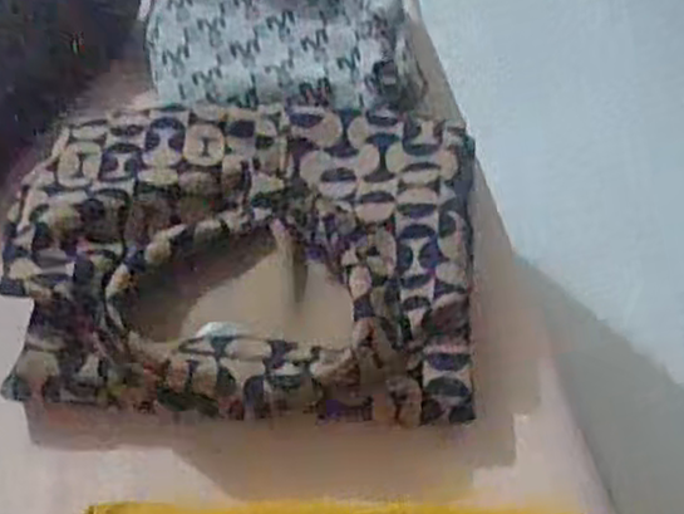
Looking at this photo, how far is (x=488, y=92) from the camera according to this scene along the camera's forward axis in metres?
2.03

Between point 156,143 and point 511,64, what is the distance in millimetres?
1401

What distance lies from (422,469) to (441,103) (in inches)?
16.90

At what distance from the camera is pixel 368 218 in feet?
2.31

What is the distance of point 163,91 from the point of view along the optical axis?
2.692ft

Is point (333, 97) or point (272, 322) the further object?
point (333, 97)

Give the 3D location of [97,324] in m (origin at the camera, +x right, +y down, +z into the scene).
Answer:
(-0.173, 0.048, 0.650)

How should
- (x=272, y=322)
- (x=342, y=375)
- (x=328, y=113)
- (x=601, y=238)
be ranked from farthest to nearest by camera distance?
(x=601, y=238) > (x=328, y=113) > (x=272, y=322) > (x=342, y=375)

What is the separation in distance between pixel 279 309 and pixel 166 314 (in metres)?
0.08

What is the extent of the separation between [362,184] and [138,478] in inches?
10.92

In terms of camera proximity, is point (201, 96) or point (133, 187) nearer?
point (133, 187)

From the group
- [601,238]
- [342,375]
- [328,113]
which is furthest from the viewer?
[601,238]

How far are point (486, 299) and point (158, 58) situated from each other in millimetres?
372

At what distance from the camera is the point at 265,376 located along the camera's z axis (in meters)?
0.62

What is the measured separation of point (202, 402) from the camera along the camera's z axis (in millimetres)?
647

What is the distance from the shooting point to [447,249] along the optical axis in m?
0.67

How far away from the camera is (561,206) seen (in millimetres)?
2041

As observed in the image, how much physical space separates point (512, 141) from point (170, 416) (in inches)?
59.47

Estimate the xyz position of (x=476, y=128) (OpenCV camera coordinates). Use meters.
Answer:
(0.298, -0.285, 2.067)

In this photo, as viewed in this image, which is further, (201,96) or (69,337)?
(201,96)

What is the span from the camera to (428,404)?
25.20 inches

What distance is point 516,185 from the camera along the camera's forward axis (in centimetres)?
210.3

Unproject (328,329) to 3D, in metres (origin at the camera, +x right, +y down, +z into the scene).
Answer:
(-0.010, 0.053, 0.675)
